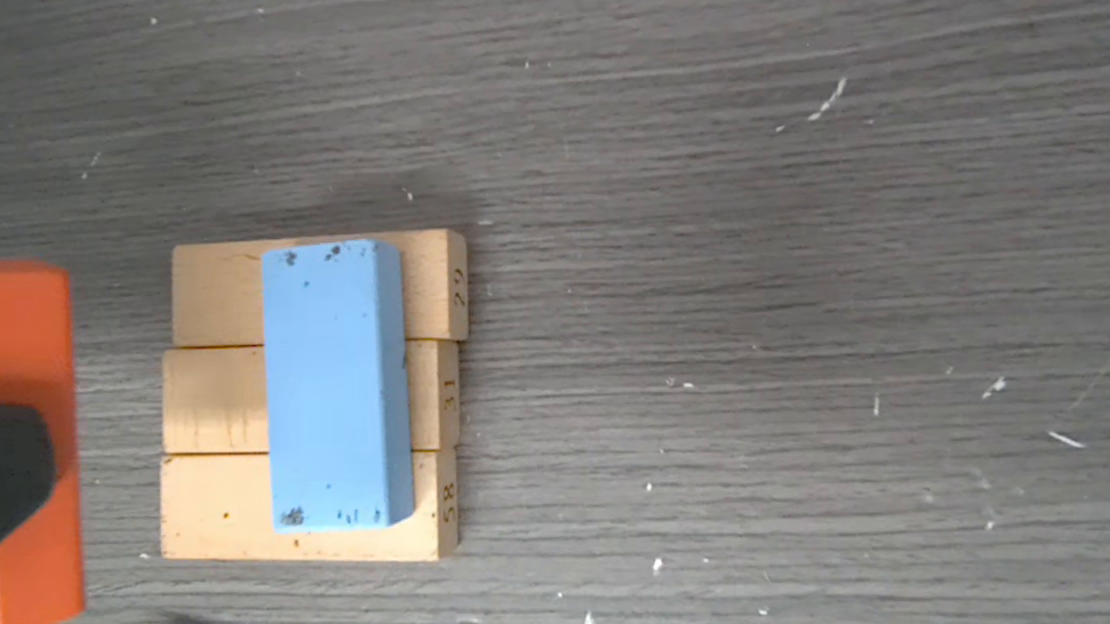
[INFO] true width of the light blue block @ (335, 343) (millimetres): 32
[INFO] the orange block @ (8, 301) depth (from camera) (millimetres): 130
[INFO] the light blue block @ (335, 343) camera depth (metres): 0.173
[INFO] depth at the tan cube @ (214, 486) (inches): 7.7
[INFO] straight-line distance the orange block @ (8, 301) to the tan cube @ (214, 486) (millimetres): 78
